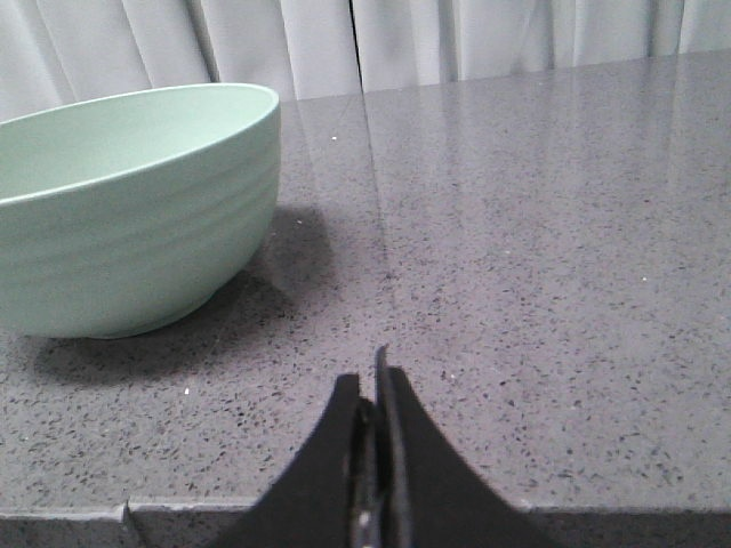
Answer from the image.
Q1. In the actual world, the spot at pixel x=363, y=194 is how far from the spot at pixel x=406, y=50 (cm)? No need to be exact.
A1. 37

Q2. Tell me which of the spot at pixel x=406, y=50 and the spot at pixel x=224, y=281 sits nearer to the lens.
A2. spot at pixel x=224, y=281

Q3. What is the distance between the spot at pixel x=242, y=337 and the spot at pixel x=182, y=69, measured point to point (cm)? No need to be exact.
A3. 59

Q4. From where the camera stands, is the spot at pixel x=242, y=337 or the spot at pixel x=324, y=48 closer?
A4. spot at pixel x=242, y=337

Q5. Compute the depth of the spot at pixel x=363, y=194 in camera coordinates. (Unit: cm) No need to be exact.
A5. 42

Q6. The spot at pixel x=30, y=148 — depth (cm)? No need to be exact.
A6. 35

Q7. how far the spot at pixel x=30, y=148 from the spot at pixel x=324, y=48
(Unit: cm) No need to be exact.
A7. 46

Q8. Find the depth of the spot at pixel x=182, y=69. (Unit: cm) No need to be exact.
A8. 75

